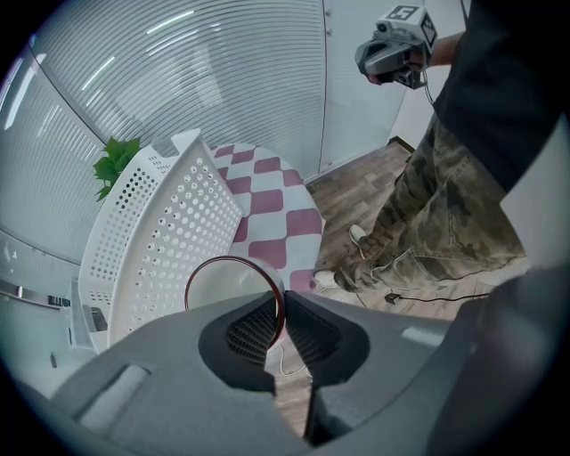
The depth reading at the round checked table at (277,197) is 13.2in.
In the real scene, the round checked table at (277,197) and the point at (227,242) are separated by 6.4in, point to point.
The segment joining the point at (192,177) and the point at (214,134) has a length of 21.8in.
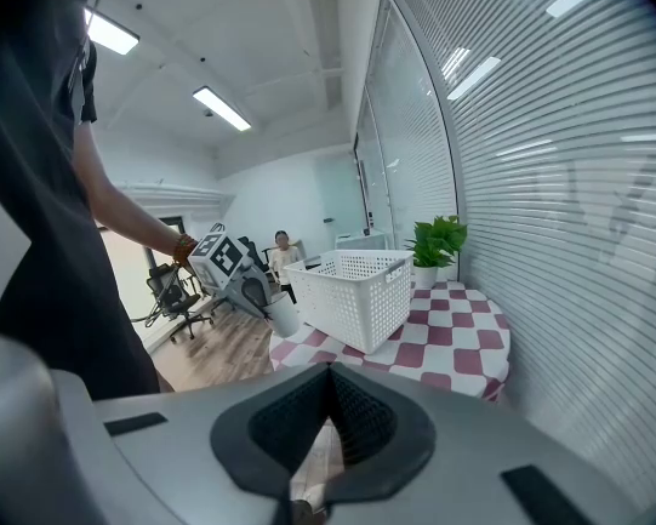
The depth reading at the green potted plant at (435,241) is 23.8in.
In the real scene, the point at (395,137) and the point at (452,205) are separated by 31.3in, point to point.
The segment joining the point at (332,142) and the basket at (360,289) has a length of 131.2in.
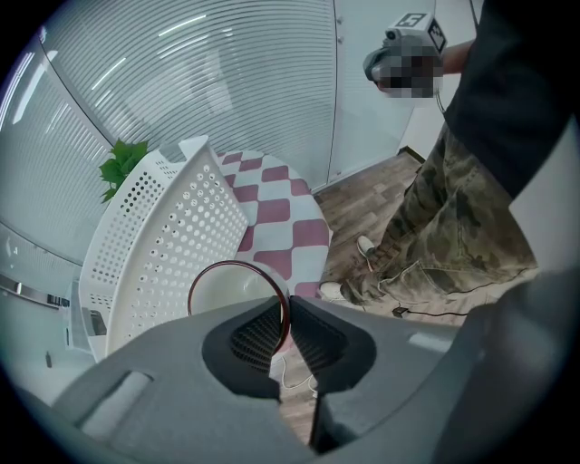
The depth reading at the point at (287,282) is 10.1in.
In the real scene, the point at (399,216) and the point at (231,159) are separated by 26.0in, point to point.
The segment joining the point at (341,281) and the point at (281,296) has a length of 35.2in.
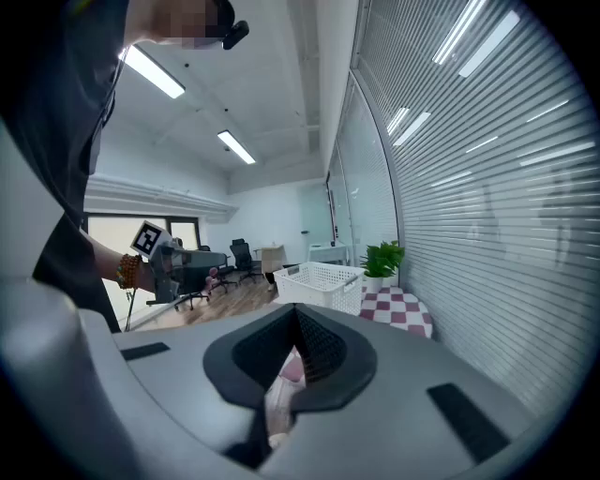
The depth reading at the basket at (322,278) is 29.5in.
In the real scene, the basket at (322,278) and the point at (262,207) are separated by 123.7in, point to point.
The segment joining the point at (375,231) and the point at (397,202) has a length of 14.7in.
